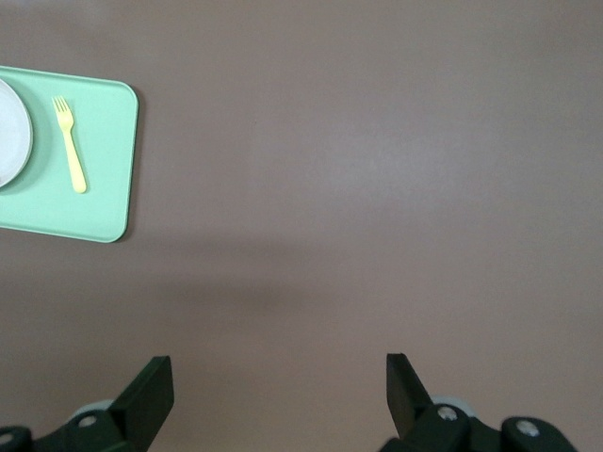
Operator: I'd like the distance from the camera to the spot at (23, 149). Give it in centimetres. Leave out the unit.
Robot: 60.9
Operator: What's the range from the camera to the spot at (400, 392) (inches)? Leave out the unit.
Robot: 4.9
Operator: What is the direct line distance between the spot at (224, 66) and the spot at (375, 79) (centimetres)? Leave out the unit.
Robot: 24.3
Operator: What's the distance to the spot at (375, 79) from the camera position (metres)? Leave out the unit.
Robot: 0.576
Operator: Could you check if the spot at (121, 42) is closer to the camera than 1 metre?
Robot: yes
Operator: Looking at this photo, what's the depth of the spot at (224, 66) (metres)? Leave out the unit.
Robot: 0.587
